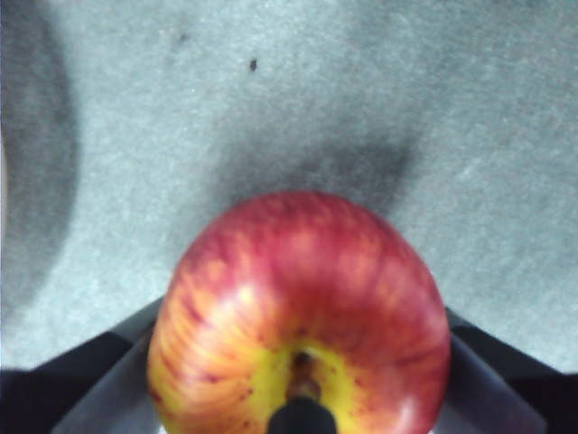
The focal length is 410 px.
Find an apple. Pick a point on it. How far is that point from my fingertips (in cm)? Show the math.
Where the fingertips would meet: at (295, 294), depth ≈ 13.4 cm
Apple: at (298, 299), depth ≈ 7.7 cm
Forward = object depth - fingertip depth = 7.7 - 13.4 = -5.7 cm
Right of the fingertips ≈ 0.1 cm
Down from the fingertips ≈ -1.0 cm
Distance = √(forward² + right² + down²) = √((-5.7)² + 0.1² + (-1.0)²) = 5.8 cm
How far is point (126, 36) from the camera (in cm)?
13.9
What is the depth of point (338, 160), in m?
0.144
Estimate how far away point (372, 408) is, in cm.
8.1
